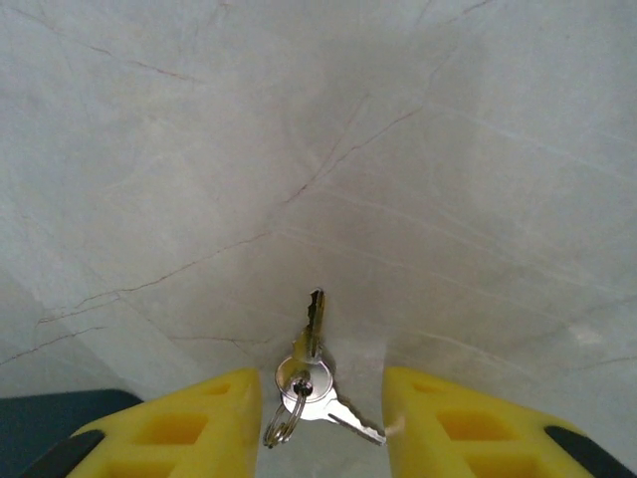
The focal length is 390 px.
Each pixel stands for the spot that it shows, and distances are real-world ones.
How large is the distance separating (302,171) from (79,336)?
3.09 inches

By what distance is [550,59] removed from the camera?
0.065 m

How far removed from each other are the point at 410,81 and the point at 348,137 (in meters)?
0.015

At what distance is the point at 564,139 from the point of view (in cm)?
6.9

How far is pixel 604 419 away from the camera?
87mm

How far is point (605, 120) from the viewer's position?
0.066m

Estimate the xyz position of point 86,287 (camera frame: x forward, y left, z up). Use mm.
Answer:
(100, 58, -12)

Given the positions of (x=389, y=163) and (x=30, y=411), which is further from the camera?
(x=30, y=411)

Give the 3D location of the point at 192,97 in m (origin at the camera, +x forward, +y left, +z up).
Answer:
(0.078, 0.024, 0.029)

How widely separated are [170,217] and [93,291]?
33 millimetres

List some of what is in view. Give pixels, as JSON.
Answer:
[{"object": "ring", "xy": [290, 428]}]

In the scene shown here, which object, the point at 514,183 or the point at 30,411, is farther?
the point at 30,411

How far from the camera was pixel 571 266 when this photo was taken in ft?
0.250

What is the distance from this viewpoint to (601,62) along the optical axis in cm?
6.4

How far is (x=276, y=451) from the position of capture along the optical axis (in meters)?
0.108

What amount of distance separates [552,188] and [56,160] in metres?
0.105

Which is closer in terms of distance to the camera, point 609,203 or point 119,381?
point 609,203

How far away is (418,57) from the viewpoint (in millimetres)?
68
